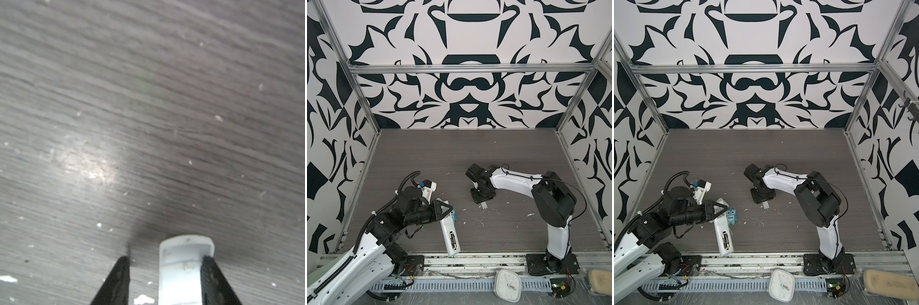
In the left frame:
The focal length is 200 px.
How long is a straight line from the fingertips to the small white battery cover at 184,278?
1.0 cm
